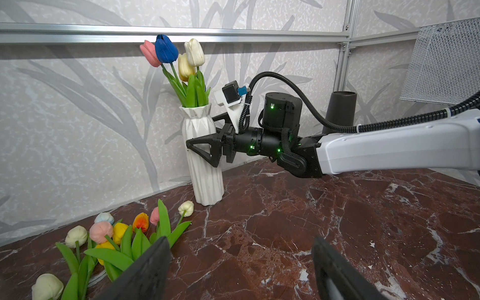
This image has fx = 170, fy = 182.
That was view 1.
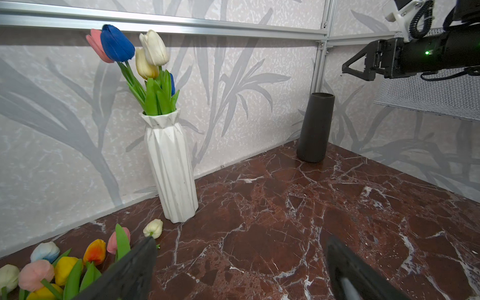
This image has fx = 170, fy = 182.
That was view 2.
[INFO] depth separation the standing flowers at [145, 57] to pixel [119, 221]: 143 millimeters.
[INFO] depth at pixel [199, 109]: 519 millimeters.
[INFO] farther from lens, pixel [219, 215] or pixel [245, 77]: Pixel [245, 77].
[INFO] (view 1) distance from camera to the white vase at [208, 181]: 425 millimeters.
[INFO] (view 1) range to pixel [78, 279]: 295 millimeters.
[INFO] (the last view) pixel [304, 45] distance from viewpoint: 663 millimeters.
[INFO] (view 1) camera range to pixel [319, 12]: 615 millimeters.
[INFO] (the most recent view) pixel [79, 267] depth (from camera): 290 millimeters.
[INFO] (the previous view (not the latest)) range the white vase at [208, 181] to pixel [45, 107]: 388 millimeters.
